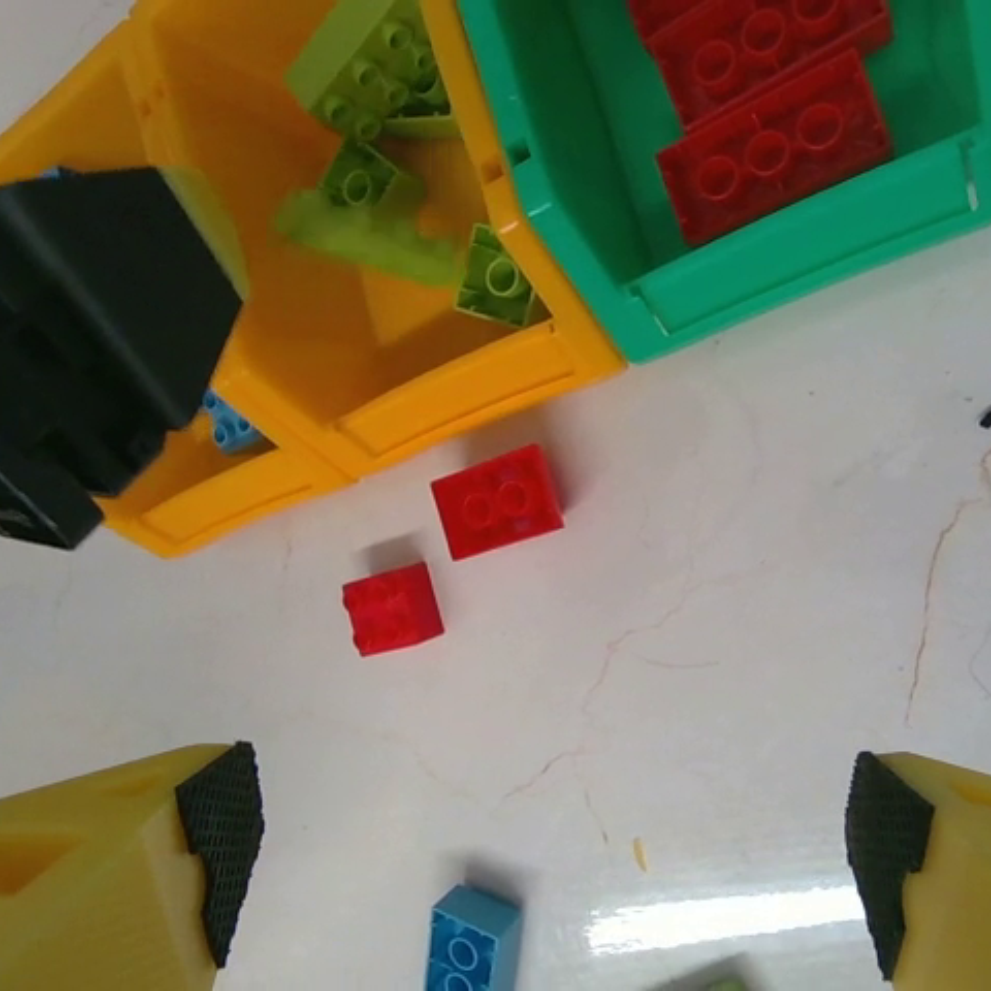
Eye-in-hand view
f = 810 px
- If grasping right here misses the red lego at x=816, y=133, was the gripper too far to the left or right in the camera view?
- left
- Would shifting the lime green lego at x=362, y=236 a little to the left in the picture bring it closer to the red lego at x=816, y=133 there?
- no
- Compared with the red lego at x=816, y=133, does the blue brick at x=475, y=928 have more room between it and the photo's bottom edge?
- no
